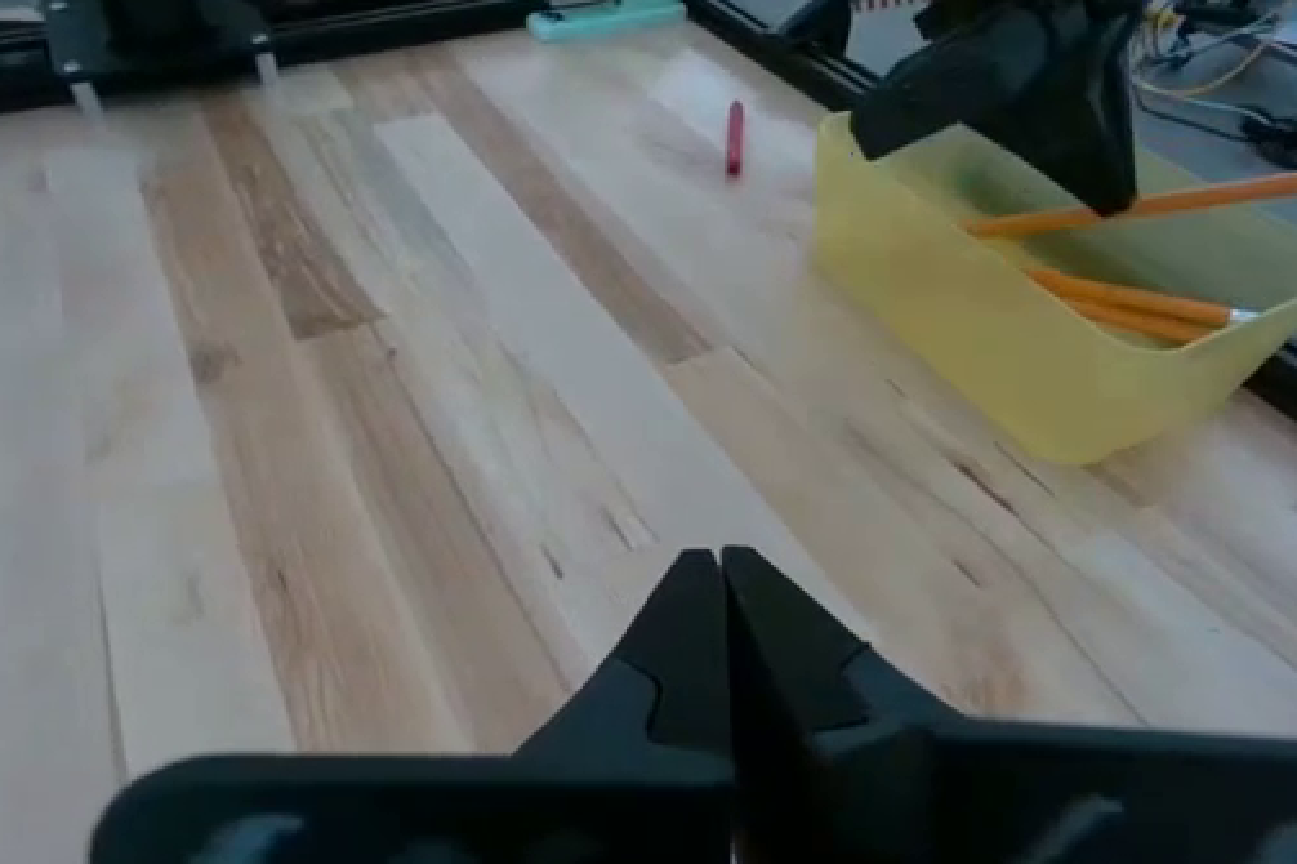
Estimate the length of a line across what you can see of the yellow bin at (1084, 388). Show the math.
Real span ≈ 18.6 cm
Edges: (816, 242), (1259, 363)
Span in pixels = √((1259 - 816)² + (363 - 242)²) = 459 px
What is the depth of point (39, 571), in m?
0.280
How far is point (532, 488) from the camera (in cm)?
31.4
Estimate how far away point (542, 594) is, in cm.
28.3
